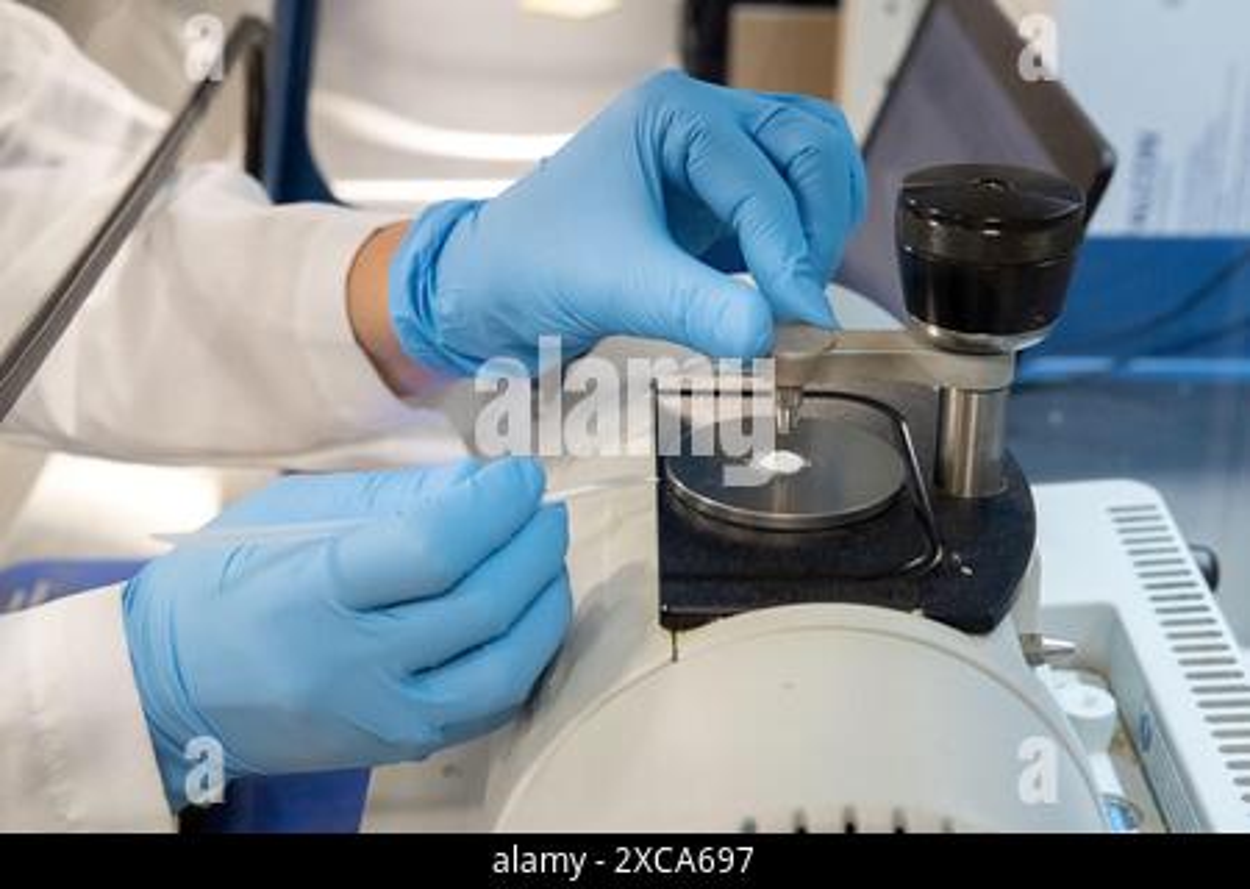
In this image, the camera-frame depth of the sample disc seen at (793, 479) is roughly 72.5 cm.
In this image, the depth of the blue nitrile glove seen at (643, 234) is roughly 80.1 cm.
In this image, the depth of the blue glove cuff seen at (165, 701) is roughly 73.9 cm.
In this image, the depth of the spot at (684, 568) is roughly 69.5 cm.
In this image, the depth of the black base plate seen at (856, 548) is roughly 70.3 cm.
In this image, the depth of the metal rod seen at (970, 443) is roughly 72.5 cm.
